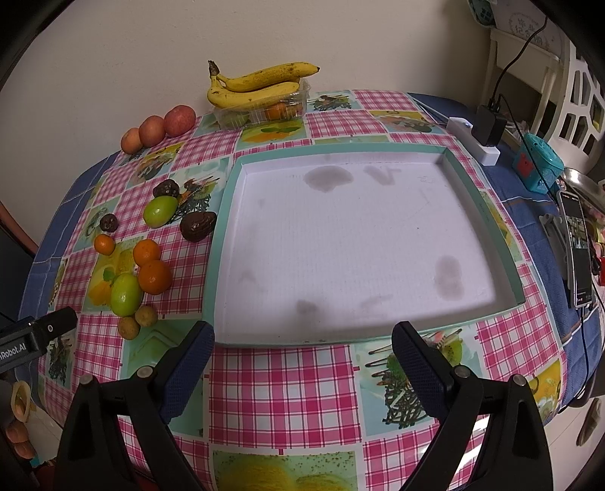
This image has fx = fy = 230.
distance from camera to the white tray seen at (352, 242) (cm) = 22.3
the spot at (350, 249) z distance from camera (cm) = 21.9
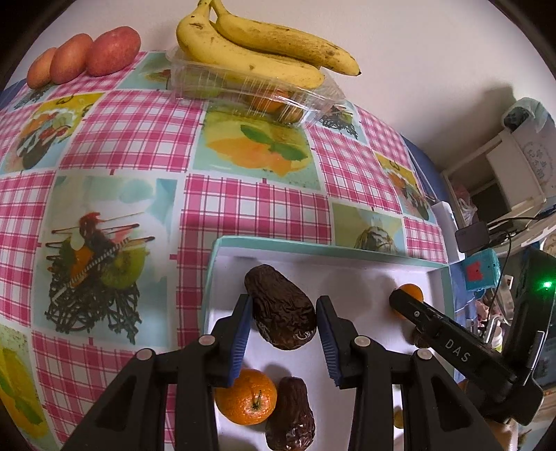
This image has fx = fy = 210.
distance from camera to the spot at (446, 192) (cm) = 42.8
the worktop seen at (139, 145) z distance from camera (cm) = 12.9
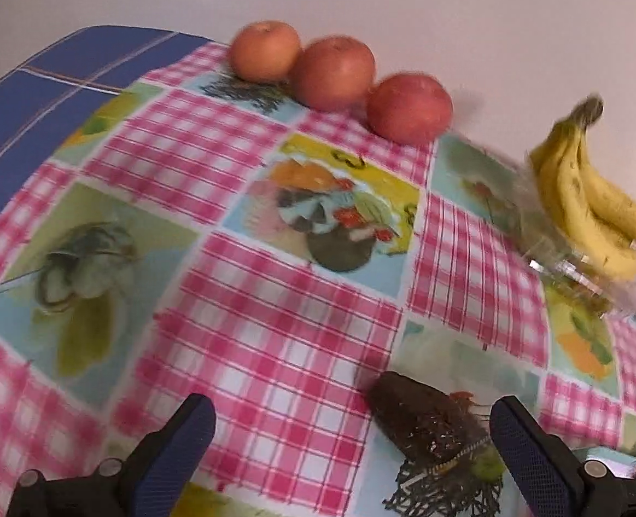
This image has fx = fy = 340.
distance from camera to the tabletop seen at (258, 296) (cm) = 17.9
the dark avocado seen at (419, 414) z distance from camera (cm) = 13.8
